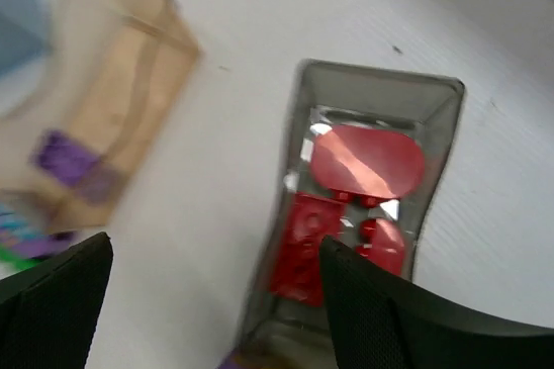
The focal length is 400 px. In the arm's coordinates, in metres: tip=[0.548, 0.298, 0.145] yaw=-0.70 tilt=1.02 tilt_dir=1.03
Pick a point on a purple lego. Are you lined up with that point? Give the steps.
Purple lego: at (64, 159)
Where the gripper would land if it went straight down: (265, 245)
Error right in the image: about -0.142 m
Error up in the image: about 0.060 m
Image right, in the arm's axes = (cos(yaw), sin(yaw)) = (cos(-0.70), sin(-0.70)) = (0.765, -0.644)
Image up, in the arm's axes = (-sin(yaw), cos(yaw)) = (0.644, 0.765)
Move = error right * image right + error up * image up = -0.142 * (0.765, -0.644) + 0.060 * (0.644, 0.765) = (-0.070, 0.137) m
Goal = tip + move = (0.548, 0.298) + (-0.070, 0.137) = (0.478, 0.435) m
Length of the move = sqrt((-0.070)^2 + 0.137^2) = 0.154 m
Lined up (within 0.02 m)? 0.154 >= 0.02, so no
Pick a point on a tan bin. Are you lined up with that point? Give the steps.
Tan bin: at (124, 73)
Where the gripper would land if it went straight down: (265, 245)
Error right in the image: about -0.107 m
Error up in the image: about 0.129 m
Image right, in the arm's axes = (cos(yaw), sin(yaw)) = (cos(-0.70), sin(-0.70)) = (0.765, -0.644)
Image up, in the arm's axes = (-sin(yaw), cos(yaw)) = (0.644, 0.765)
Move = error right * image right + error up * image up = -0.107 * (0.765, -0.644) + 0.129 * (0.644, 0.765) = (0.001, 0.168) m
Goal = tip + move = (0.548, 0.298) + (0.001, 0.168) = (0.549, 0.466) m
Length of the move = sqrt(0.001^2 + 0.168^2) = 0.168 m
Lined up (within 0.02 m)? 0.168 >= 0.02, so no
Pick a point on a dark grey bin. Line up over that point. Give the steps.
Dark grey bin: at (382, 75)
Where the gripper would land if it went straight down: (265, 245)
Error right in the image: about 0.070 m
Error up in the image: about 0.083 m
Image right, in the arm's axes = (cos(yaw), sin(yaw)) = (cos(-0.70), sin(-0.70)) = (0.765, -0.644)
Image up, in the arm's axes = (-sin(yaw), cos(yaw)) = (0.644, 0.765)
Move = error right * image right + error up * image up = 0.070 * (0.765, -0.644) + 0.083 * (0.644, 0.765) = (0.107, 0.018) m
Goal = tip + move = (0.548, 0.298) + (0.107, 0.018) = (0.655, 0.316) m
Length of the move = sqrt(0.107^2 + 0.018^2) = 0.109 m
Already lined up (within 0.02 m)? 0.109 >= 0.02, so no
